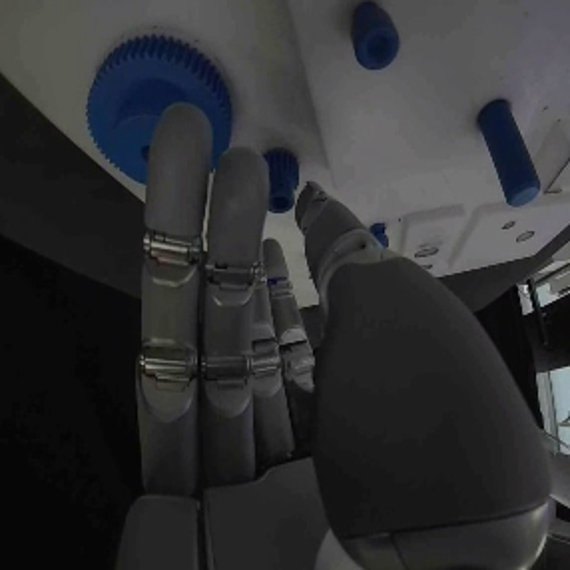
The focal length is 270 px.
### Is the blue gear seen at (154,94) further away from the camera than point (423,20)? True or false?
true

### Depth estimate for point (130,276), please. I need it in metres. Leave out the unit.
0.246

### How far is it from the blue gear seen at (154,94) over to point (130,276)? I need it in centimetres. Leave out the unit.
20.0

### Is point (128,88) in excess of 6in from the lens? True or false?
false

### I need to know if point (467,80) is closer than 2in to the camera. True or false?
false

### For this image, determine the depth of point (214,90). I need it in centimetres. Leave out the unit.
8.9

